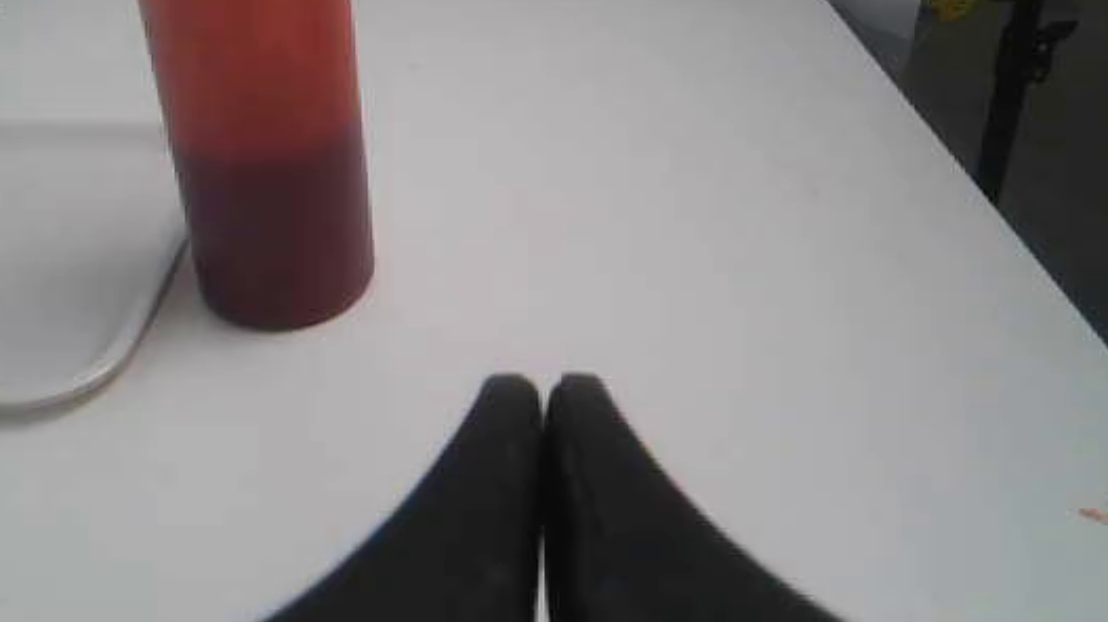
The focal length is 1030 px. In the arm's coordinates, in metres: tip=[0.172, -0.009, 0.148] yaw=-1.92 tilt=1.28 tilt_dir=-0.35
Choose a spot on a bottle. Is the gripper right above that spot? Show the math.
Bottle: pixel (257, 89)
Spot straight below the gripper: below the image
Error right in the image ≈ -0.086 m
Error up in the image ≈ 0.220 m
Image right, in the arm's axes = (cos(yaw), sin(yaw)) = (cos(-1.92), sin(-1.92)) = (-0.342, -0.940)
Image up, in the arm's axes = (-sin(yaw), cos(yaw)) = (0.940, -0.342)
Move = error right × image right + error up × image up = -0.086 × (-0.342, -0.940) + 0.220 × (0.940, -0.342) = (0.236, 0.006) m
Goal = tip + move = (0.172, -0.009) + (0.236, 0.006) = (0.408, -0.003) m
Distance to move = √(0.236² + 0.006²) = 0.236 m
Lined up (within 0.02 m)? 0.236 ≥ 0.02, so no
